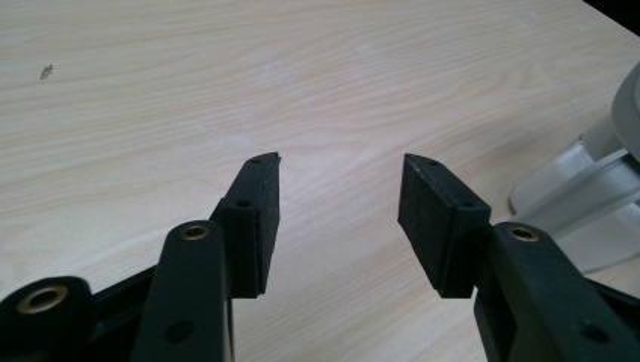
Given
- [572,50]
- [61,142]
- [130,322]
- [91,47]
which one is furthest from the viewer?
[572,50]

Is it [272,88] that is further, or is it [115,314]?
[272,88]

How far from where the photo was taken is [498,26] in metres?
0.404

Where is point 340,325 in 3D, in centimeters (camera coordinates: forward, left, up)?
(17.4, -1.1, -7.6)

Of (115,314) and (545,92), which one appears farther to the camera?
(545,92)

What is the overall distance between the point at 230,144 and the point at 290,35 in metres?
0.145

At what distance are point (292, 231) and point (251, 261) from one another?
116 millimetres

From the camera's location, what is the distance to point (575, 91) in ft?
1.159

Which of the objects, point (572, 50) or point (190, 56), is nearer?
point (190, 56)

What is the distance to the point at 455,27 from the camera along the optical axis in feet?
1.248

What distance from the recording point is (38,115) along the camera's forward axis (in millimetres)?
210

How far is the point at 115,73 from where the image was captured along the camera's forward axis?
0.799ft

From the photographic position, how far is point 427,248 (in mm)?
93

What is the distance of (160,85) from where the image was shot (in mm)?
245

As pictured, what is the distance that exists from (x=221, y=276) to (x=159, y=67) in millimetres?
246

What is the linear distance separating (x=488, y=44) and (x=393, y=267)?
12.28 inches

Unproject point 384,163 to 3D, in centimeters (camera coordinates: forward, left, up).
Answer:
(24.3, -4.7, 1.3)

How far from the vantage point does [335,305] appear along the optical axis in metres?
0.179

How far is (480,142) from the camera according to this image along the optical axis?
10.87 inches

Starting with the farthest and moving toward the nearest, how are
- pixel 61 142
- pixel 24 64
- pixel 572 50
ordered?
pixel 572 50 → pixel 24 64 → pixel 61 142

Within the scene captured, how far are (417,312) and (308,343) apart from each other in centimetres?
6.4

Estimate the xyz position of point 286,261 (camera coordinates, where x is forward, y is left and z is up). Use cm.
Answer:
(18.7, 1.9, -4.6)

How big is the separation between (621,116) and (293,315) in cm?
18.1
